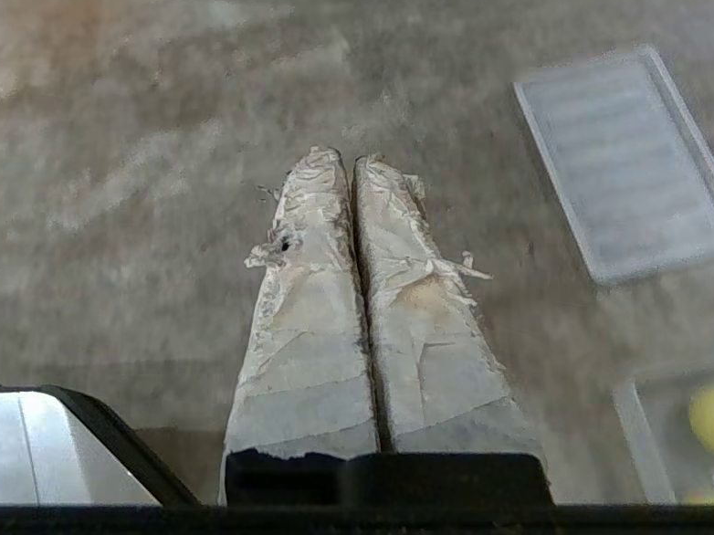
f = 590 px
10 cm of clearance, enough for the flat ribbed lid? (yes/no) no
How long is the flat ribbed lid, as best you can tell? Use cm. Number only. 27.1
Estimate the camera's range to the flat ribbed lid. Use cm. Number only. 68.9
